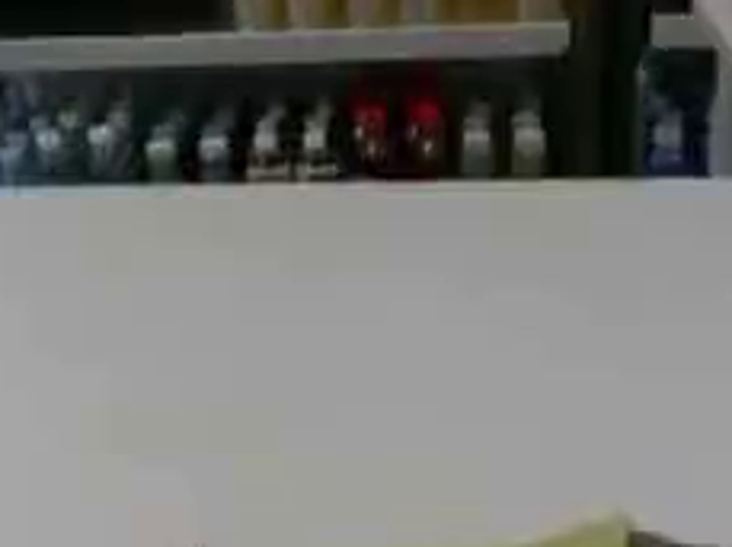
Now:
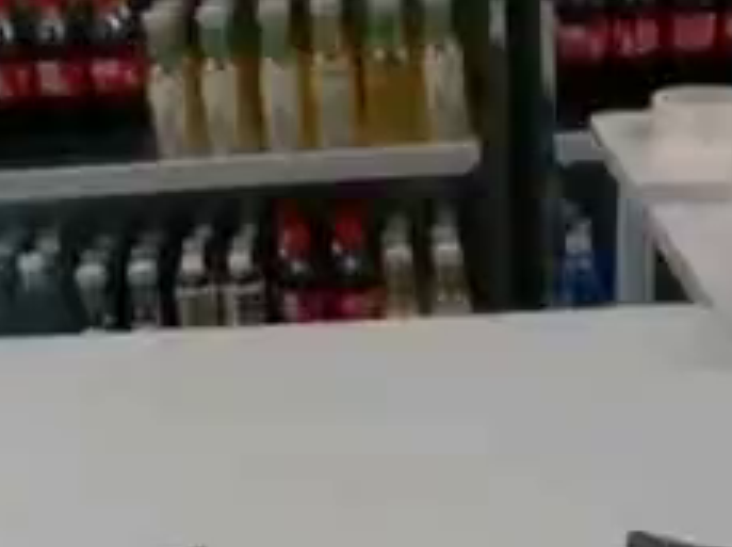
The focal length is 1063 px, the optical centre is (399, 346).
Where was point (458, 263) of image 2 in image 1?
[540, 151]
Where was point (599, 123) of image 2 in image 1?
[704, 1]
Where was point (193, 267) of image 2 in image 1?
[266, 145]
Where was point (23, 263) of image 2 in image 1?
[94, 136]
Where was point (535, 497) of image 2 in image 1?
[652, 361]
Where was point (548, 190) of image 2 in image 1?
[639, 79]
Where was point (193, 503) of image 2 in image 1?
[281, 353]
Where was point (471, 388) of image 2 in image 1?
[577, 251]
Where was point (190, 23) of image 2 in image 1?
out of view
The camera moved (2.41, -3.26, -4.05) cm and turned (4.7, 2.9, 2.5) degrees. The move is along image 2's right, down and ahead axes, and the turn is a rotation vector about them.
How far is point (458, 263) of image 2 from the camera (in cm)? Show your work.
In image 1: (540, 151)
Lens distortion: small
With the camera's turn undone = (540, 151) rotated by (-4.7, -2.9, -2.5) degrees = (478, 236)
Shift in y = 236 − 263 = -27 px
Pixels from centre = 236 − 346 = -110 px
Depth = (focal length × move down − pixels from centre × move ahead) / shift = (1063 × (-3.26) − (-110) × (-4.05)) / (-27) = (-3465.38 − 445.5) / (-27) = -3910.88 / (-27) = 144.8 cm
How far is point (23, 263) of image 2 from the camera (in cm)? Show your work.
In image 1: (94, 136)
Lens distortion: small
With the camera's turn undone = (94, 136) rotated by (-4.7, -2.9, -2.5) degrees = (32, 237)
Shift in y = 237 − 263 = -26 px
Pixels from centre = 237 − 346 = -109 px
Depth = (focal length × move down − pixels from centre × move ahead) / shift = (1063 × (-3.26) − (-109) × (-4.05)) / (-26) = (-3465.38 − 441.45) / (-26) = -3906.83 / (-26) = 150.3 cm
